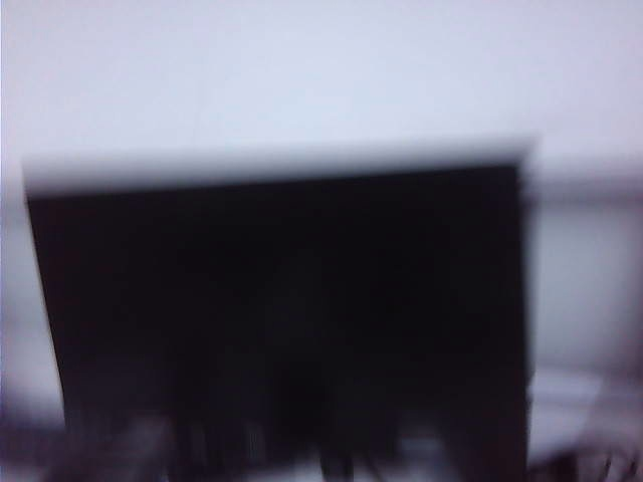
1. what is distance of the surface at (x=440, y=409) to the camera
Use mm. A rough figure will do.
Around 419 mm.
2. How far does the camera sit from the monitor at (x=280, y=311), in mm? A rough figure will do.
Around 444 mm.
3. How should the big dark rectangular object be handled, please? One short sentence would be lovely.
Please avoid pressing on its flat face, and support it firmly by its edges if it must be moved.
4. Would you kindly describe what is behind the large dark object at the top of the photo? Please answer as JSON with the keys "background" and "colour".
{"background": "plain, wall-like area", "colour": "pale bluish white"}
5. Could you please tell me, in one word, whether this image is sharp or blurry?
Blurry
